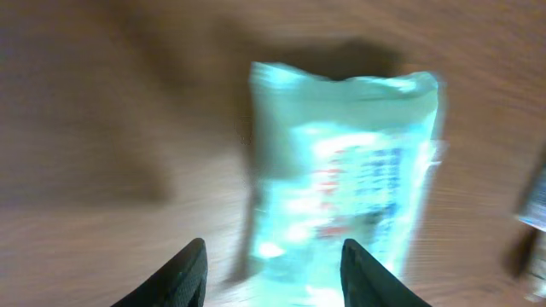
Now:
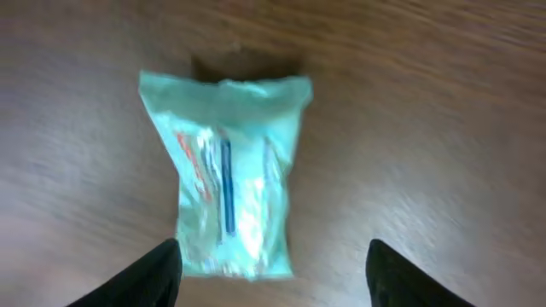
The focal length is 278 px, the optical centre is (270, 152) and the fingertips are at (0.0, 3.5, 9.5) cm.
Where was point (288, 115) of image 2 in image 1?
[429, 115]
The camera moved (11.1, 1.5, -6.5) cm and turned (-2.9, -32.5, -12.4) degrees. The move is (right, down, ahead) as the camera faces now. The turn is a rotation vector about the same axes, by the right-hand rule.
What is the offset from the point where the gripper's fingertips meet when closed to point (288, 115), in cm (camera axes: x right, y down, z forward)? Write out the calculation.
Match in image 1: (429, 115)
Lens distortion: small
With the camera's turn undone = (429, 115) rotated by (2.9, 32.5, 12.4) degrees = (815, 155)
Disparity in x = 815 − 288 = 527 px
Pixels from centre = 815 − 270 = 545 px
Depth = (focal length × move right − pixels from centre × move ahead) ÷ disparity = (278 × 11.1 − 545 × (-6.5)) ÷ 527 = (3085.8 − (-3542.5)) ÷ 527 = 6628.3 ÷ 527 = 12.6 cm
Right of the camera = (x − centre x) × depth ÷ focal length = (288 − 270) × 12.6 ÷ 278 = 0.8 cm
Down from the camera = (y − centre y) × depth ÷ focal length = (115 − 152) × 12.6 ÷ 278 = -1.7 cm
Offset = (right, down, depth) − fingertips = (0.8, -1.7, 12.6) − (0.0, 3.5, 9.5) = (0.8, -5.2, 3.1) cm
Would closing now pinch that exact spot? no
